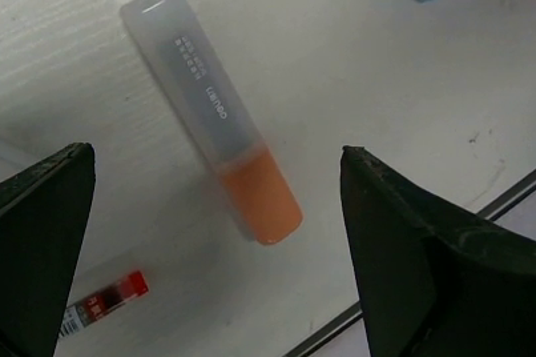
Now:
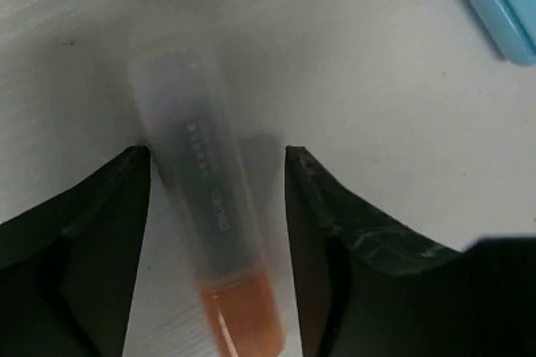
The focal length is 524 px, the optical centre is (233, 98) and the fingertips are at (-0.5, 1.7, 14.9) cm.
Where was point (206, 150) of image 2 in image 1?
[194, 57]
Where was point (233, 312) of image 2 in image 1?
[246, 190]
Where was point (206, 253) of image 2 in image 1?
[213, 140]
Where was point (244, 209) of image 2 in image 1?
[237, 103]
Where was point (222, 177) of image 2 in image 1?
[212, 78]
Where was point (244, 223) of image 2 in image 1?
[240, 113]
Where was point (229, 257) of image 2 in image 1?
[234, 141]
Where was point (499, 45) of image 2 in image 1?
out of view
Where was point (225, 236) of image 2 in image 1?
[226, 123]
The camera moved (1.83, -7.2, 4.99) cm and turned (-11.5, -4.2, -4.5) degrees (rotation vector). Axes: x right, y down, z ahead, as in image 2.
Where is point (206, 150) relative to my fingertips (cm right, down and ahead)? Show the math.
Same point in image 1: (194, 57)
Lens distortion: small
Corrected for the turn = (194, 57) rotated by (11.5, 4.2, 4.5) degrees = (240, -53)
Shift in y = -53 - 150 = -203 px
Pixels from centre = -53 - 98 = -151 px
Depth = (focal length * move down - pixels from centre * move ahead) / shift = (524 * (-7.2) - (-151) * 4.99) / (-203) = (-3772.8 - (-753.49)) / (-203) = -3019.31 / (-203) = 14.9 cm
Right of the camera = (x - centre x) * depth / focal length = (206 - 233) * 14.9 / 524 = -0.8 cm
Down from the camera = (y - centre y) * depth / focal length = (150 - 98) * 14.9 / 524 = 1.5 cm
Offset = (right, down, depth) - fingertips = (-0.8, 1.5, 14.9) - (-0.5, 1.7, 14.9) = (-0.3, -0.2, 0.0) cm
Between the fingers? yes
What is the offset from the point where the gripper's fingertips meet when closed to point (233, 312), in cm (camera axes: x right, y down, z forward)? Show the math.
Same point in image 1: (246, 190)
Lens distortion: small
Corrected for the turn = (246, 190) rotated by (11.5, 4.2, 4.5) degrees = (281, 86)
Shift in y = 86 - 312 = -226 px
Pixels from centre = 86 - 98 = -12 px
Depth = (focal length * move down - pixels from centre * move ahead) / shift = (524 * (-7.2) - (-12) * 4.99) / (-226) = (-3772.8 - (-59.88)) / (-226) = -3712.92 / (-226) = 16.4 cm
Right of the camera = (x - centre x) * depth / focal length = (233 - 233) * 16.4 / 524 = 0.0 cm
Down from the camera = (y - centre y) * depth / focal length = (312 - 98) * 16.4 / 524 = 6.7 cm
Offset = (right, down, depth) - fingertips = (0.0, 6.7, 16.4) - (-0.5, 1.7, 14.9) = (0.5, 5.0, 1.5) cm
Between the fingers? no
